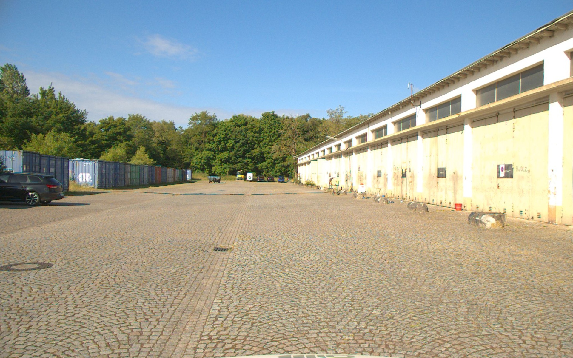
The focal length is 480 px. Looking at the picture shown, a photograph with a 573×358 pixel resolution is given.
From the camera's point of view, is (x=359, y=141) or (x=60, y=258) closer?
(x=60, y=258)

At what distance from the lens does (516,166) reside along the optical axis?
54.8ft

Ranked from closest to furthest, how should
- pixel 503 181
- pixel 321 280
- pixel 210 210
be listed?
1. pixel 321 280
2. pixel 503 181
3. pixel 210 210

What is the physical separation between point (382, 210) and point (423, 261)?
11.8 meters

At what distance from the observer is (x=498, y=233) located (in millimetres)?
12223

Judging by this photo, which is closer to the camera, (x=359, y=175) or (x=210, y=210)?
(x=210, y=210)

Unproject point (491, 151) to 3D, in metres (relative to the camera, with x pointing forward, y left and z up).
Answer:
(18.48, -7.67, 0.90)

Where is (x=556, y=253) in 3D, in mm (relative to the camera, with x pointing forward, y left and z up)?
(8986, -4939, -1381)

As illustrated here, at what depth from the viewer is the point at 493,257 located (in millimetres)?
8701

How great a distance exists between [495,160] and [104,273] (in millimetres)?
15179

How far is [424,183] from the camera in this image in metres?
25.8

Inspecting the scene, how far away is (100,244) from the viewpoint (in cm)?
1043

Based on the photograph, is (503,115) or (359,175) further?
(359,175)

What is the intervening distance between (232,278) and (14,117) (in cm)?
7760

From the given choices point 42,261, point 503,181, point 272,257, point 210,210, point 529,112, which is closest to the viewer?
point 42,261

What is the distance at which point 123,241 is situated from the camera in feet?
36.0

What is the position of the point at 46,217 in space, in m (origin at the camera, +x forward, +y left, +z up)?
(17.58, 8.94, -1.43)

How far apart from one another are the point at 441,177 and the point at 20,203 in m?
20.6

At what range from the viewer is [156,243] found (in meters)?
10.7

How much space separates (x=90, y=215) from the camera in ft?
61.9

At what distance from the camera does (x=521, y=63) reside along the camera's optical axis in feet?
52.9

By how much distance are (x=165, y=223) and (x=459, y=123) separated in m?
13.5

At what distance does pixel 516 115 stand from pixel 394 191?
593 inches
